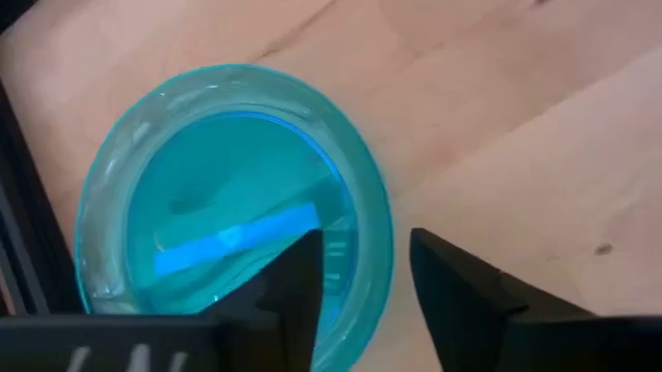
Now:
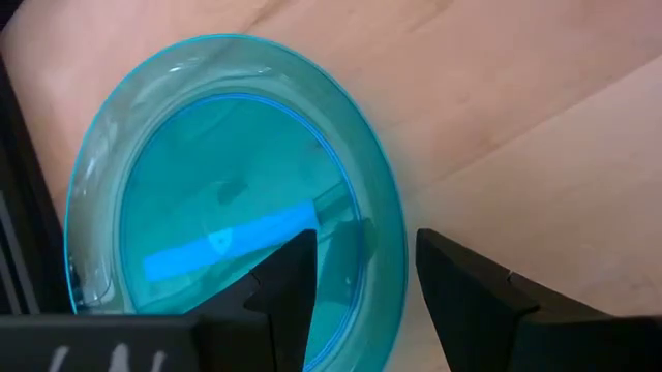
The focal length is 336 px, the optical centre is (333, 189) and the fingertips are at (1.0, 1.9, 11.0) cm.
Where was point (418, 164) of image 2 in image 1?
[399, 173]
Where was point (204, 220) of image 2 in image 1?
[211, 217]
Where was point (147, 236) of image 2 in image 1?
[155, 233]
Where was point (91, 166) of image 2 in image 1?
[111, 166]
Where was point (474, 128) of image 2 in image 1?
[441, 147]
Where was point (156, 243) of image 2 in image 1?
[164, 239]
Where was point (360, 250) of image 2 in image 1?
[353, 245]
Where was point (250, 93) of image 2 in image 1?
[261, 111]
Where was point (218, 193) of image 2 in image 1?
[224, 193]
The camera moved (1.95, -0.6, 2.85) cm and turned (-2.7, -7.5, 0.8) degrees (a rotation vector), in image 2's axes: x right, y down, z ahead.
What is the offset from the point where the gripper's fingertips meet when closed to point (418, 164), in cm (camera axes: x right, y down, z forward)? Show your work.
Match in image 1: (399, 173)
Lens distortion: small
With the camera's turn undone = (399, 173) rotated by (2.7, 7.5, -0.8) degrees = (446, 155)
Parallax in x = 446 - 418 = 28 px
Pixels from centre = 446 - 333 = 113 px
Depth = (focal length · move right - pixels from centre · move ahead) / parallax = (336 · 1.95 - 113 · 2.85) / 28 = (655.2 - 322.05) / 28 = 333.15 / 28 = 11.9 cm
Right of the camera = (x - centre x) · depth / focal length = (418 - 333) · 11.9 / 336 = 3.0 cm
Down from the camera = (y - centre y) · depth / focal length = (164 - 189) · 11.9 / 336 = -0.9 cm
Offset = (right, down, depth) - fingertips = (3.0, -0.9, 11.9) - (1.0, 1.9, 11.0) = (2.0, -2.8, 0.9) cm
Between the fingers? no
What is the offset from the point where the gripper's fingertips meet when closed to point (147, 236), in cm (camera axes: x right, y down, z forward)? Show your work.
Match in image 1: (155, 233)
Lens distortion: small
With the camera's turn undone = (155, 233) rotated by (2.7, 7.5, -0.8) degrees = (209, 217)
Parallax in x = 209 - 147 = 62 px
Pixels from centre = 209 - 333 = -124 px
Depth = (focal length · move right - pixels from centre · move ahead) / parallax = (336 · 1.95 - (-124) · 2.85) / 62 = (655.2 - (-353.4)) / 62 = 1008.6 / 62 = 16.3 cm
Right of the camera = (x - centre x) · depth / focal length = (147 - 333) · 16.3 / 336 = -9.0 cm
Down from the camera = (y - centre y) · depth / focal length = (236 - 189) · 16.3 / 336 = 2.3 cm
Offset = (right, down, depth) - fingertips = (-9.0, 2.3, 16.3) - (1.0, 1.9, 11.0) = (-10.0, 0.4, 5.3) cm
Between the fingers? no
